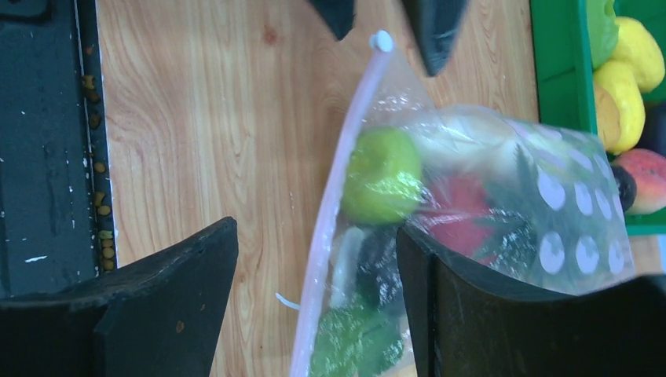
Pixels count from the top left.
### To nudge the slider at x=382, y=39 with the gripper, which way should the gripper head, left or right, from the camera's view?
Right

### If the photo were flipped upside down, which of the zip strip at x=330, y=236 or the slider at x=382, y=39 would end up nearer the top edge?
The zip strip

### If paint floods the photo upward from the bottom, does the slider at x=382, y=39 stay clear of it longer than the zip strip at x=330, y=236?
Yes

